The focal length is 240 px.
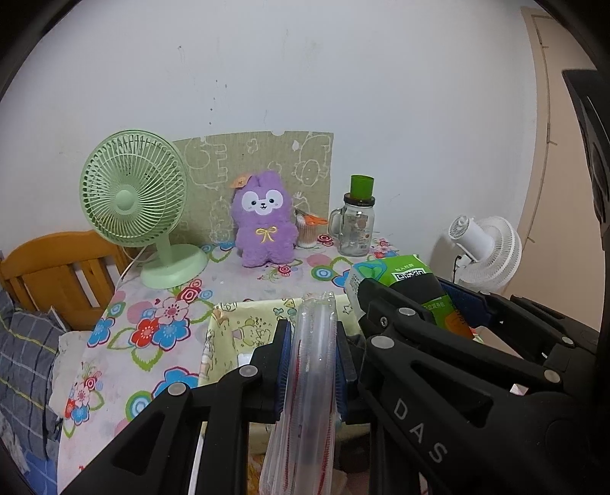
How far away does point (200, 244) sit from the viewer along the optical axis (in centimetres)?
58.9

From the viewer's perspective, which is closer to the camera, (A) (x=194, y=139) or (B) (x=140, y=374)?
(B) (x=140, y=374)

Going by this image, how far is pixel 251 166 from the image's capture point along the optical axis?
522 mm

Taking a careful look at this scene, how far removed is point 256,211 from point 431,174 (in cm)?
55.6

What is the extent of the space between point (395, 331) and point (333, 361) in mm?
26

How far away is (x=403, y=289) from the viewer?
115mm

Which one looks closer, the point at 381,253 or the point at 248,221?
the point at 248,221

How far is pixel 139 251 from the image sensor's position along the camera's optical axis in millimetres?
531

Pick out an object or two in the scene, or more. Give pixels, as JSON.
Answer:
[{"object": "clear plastic packet", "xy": [313, 366]}]

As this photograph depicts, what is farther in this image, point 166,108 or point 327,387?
point 166,108

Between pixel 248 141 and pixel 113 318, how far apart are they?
0.489 m

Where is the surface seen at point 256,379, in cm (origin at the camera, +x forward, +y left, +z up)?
(6.8, 1.6, -3.6)

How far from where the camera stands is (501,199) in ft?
2.508

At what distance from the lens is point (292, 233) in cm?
51.2

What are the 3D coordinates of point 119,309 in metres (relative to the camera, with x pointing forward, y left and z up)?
(0.352, 0.377, -0.088)

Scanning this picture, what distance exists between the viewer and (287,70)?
1.334 ft

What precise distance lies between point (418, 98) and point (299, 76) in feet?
1.152

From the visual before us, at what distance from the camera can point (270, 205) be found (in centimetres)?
48.8
